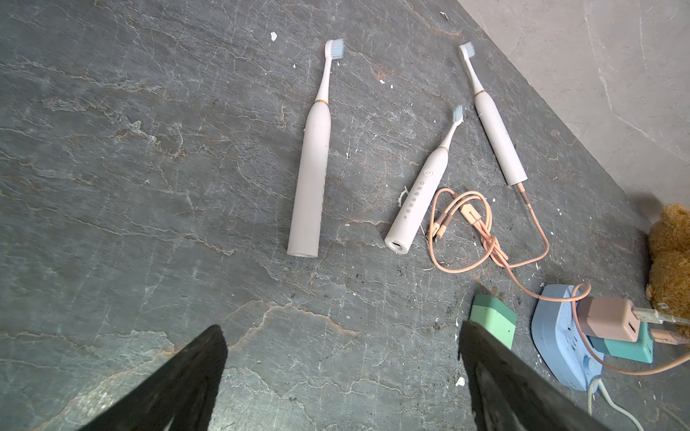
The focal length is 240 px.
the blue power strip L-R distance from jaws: Right 24.7cm
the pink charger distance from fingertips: 36.0cm
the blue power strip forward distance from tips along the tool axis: 12.7cm
